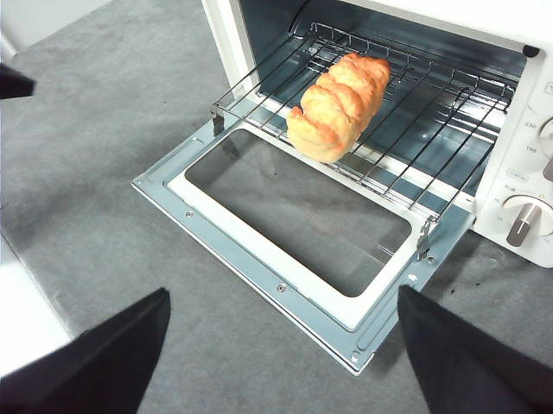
- If the hand keeps moving straight where it points, how far until the fingertips are level with the small framed label at pixel column 518, row 175?
- 0.145 m
- In the image from the wrist camera, what shift lines the gripper up on the cream-white boxy toaster oven at pixel column 518, row 113?
- 0.137 m right, 0.040 m up
- distance left right from fingers to the small framed label at pixel column 518, row 175?
- 0.155 m right
- gripper pushed 0.2 m where it points... still short of the cream-white boxy toaster oven at pixel column 518, row 113?
- nope
